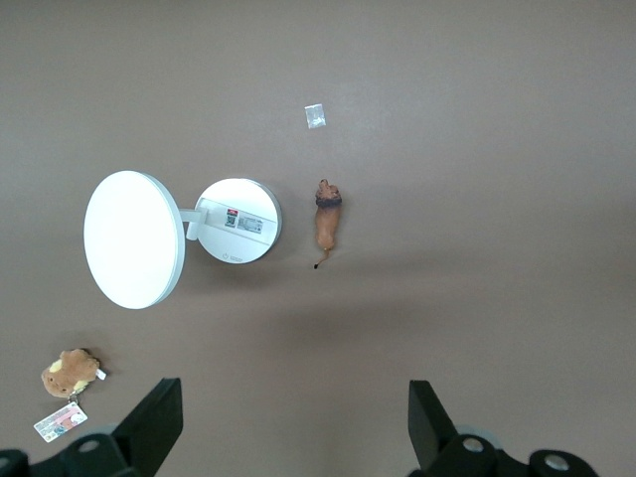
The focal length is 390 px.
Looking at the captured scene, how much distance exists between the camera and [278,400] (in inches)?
23.65

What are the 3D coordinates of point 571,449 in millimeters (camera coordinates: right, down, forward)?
(384, 317, 585)

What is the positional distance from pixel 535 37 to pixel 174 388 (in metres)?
0.58

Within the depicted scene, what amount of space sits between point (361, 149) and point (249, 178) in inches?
6.35

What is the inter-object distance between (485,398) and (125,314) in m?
0.57

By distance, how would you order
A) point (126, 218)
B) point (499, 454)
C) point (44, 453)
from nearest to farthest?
1. point (499, 454)
2. point (126, 218)
3. point (44, 453)

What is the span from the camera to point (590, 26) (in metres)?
0.49

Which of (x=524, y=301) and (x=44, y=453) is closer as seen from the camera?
(x=524, y=301)

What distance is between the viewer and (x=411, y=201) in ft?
1.77

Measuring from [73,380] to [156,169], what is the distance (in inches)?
13.74

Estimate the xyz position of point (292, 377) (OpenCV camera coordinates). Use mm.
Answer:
(-44, 207, 593)

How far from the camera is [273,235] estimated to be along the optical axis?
529 millimetres

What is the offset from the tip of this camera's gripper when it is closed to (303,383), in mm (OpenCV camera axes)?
(-17, 154, 429)

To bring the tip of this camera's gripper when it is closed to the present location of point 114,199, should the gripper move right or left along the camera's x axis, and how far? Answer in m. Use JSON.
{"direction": "left", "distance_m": 0.165}

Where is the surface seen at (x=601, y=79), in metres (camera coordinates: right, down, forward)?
(0.366, -0.214, 0.498)

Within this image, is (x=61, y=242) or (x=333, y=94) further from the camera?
(x=61, y=242)

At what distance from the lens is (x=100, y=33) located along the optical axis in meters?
0.53

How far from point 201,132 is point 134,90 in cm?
11.0

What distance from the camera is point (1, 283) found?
59.6cm

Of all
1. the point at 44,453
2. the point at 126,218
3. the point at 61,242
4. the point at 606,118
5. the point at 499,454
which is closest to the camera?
the point at 499,454

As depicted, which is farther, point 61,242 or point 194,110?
point 61,242

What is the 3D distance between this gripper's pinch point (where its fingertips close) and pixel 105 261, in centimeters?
25.2

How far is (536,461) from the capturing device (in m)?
0.10

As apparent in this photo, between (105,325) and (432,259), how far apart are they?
0.51 metres

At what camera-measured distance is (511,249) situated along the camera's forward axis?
1.777 feet

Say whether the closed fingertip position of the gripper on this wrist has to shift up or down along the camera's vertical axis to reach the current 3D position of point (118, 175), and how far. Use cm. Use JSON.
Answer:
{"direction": "up", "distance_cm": 11.9}

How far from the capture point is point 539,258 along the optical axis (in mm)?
541
